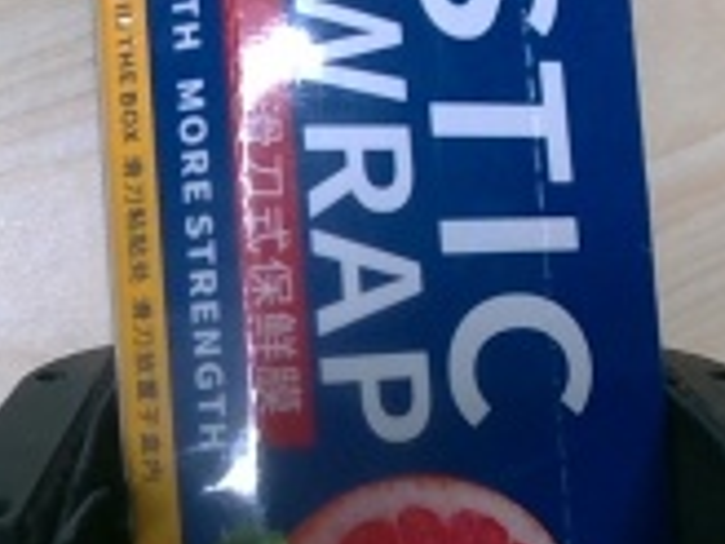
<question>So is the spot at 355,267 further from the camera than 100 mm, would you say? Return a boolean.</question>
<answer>false</answer>
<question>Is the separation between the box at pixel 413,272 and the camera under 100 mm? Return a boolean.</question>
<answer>true</answer>
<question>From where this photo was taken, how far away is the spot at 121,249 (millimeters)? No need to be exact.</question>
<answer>I'd estimate 82 mm.</answer>
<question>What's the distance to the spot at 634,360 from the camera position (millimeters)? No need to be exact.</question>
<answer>Estimated at 86 mm.</answer>
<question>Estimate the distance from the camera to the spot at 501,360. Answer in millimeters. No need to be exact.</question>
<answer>It's about 82 mm away.</answer>
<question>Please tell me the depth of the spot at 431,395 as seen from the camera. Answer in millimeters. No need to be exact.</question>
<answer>Looks like 79 mm.</answer>
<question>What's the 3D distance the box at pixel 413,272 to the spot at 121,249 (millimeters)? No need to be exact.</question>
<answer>They're about 25 mm apart.</answer>
